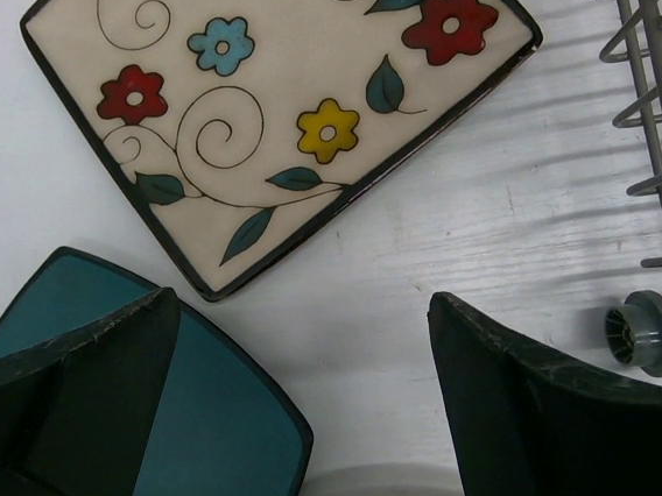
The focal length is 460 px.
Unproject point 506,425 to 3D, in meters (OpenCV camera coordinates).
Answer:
(0.034, 0.034, 0.088)

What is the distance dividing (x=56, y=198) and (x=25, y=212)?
0.075 ft

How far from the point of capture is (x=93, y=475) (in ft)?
0.309

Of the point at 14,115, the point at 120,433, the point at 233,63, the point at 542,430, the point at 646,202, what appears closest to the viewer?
the point at 542,430

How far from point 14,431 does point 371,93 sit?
20.9cm

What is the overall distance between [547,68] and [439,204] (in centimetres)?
8.8

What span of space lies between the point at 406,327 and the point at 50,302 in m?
0.185

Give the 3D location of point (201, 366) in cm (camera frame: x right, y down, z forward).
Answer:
(-6.3, 5.8, 22.1)

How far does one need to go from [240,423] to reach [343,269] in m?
0.090

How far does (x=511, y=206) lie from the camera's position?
8.98 inches

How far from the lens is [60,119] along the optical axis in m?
0.272

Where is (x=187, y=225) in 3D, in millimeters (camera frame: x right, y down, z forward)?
(-75, -12, 236)

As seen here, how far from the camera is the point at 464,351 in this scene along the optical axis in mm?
113

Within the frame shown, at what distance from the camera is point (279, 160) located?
0.239 m

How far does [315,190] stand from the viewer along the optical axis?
0.229 m

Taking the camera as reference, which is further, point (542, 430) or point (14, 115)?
point (14, 115)

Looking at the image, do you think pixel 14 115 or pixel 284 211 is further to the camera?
pixel 14 115

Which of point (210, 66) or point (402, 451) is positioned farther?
point (210, 66)

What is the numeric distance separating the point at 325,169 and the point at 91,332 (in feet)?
0.495

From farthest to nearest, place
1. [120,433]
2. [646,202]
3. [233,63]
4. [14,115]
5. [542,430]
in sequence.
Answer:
[14,115], [233,63], [646,202], [120,433], [542,430]

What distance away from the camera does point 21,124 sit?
0.907 feet

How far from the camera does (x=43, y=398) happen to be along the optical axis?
77 mm

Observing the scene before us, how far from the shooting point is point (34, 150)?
273mm
